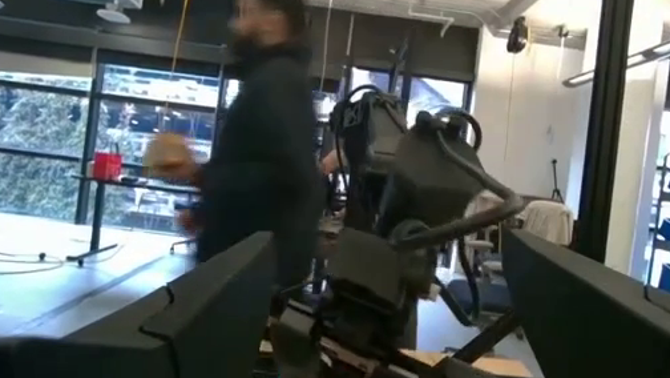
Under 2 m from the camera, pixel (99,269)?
No.
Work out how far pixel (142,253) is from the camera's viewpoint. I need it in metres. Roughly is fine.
4.6 m.
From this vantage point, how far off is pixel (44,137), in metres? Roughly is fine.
4.7 m.
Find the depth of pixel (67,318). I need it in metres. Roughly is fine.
2.9 m.
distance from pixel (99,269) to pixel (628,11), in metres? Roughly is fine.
4.3 m.
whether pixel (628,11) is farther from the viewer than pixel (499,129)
No.
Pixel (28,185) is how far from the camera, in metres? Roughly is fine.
4.8 m.
